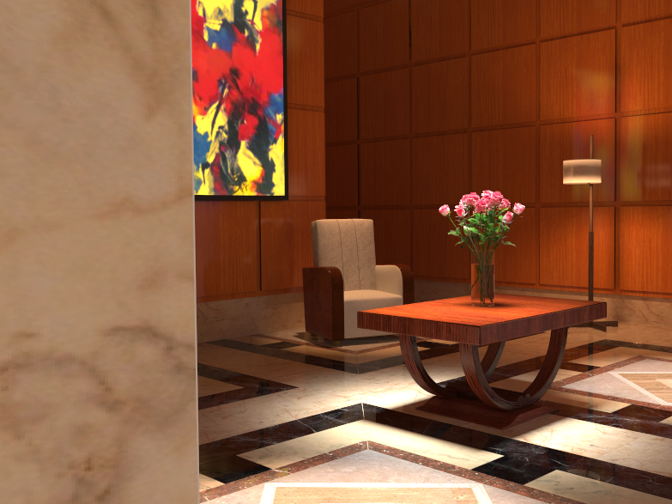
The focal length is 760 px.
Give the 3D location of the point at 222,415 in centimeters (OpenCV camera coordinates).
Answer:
(-58, 83, 385)

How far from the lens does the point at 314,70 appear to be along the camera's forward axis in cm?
675

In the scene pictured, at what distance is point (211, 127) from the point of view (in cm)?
590

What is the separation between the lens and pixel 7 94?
0.77ft

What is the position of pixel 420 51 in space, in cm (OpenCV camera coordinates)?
(94, -223, 849)

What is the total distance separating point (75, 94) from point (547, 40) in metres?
7.75

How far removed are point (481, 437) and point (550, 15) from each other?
203 inches

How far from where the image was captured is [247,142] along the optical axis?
6156 millimetres

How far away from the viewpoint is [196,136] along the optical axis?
19.1 ft

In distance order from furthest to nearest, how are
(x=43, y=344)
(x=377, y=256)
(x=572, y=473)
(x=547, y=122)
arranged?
(x=377, y=256) > (x=547, y=122) > (x=572, y=473) > (x=43, y=344)

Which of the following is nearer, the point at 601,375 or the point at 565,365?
the point at 601,375

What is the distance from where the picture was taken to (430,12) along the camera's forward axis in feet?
27.5

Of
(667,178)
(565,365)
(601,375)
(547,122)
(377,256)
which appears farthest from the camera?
(377,256)

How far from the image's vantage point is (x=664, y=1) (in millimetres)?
6619

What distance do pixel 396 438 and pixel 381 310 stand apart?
2.14ft

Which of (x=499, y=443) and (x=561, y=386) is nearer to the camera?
(x=499, y=443)

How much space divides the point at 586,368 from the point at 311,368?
1771 mm

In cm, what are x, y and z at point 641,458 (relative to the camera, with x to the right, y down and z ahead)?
(126, 85, 320)

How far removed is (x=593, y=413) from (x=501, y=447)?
80cm

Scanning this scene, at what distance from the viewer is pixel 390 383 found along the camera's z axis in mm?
4578

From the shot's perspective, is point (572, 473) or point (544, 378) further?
point (544, 378)

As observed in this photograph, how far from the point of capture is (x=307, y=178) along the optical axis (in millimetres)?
6726

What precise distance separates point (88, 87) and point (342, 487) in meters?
2.77
